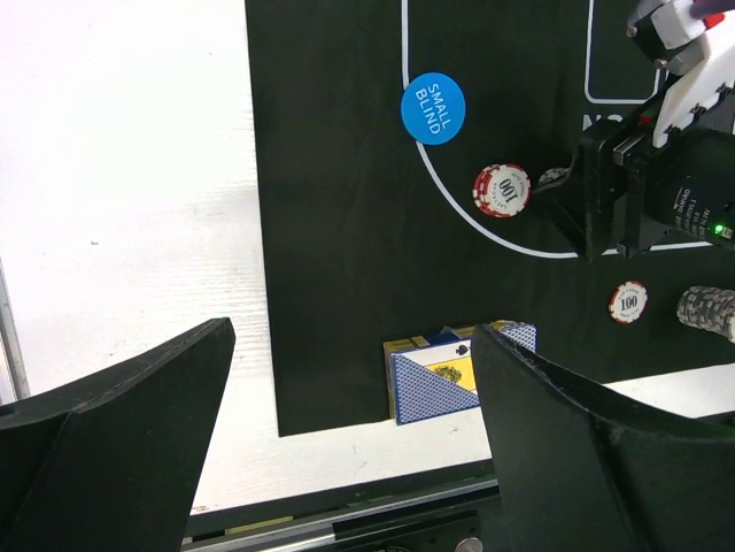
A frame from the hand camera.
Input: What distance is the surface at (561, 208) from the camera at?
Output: 329 mm.
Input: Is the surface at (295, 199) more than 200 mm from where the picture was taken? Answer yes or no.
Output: Yes.
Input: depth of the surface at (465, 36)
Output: 326 mm.
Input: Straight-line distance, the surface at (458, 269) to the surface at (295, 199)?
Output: 142 mm.
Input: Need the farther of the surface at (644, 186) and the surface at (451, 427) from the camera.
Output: The surface at (451, 427).
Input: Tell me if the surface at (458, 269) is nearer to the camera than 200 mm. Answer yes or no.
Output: No.
